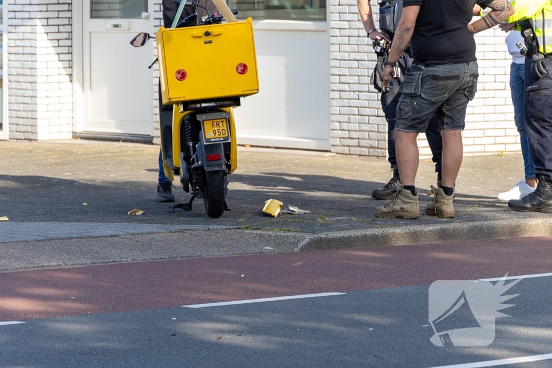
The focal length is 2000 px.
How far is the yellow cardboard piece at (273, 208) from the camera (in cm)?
1572.7
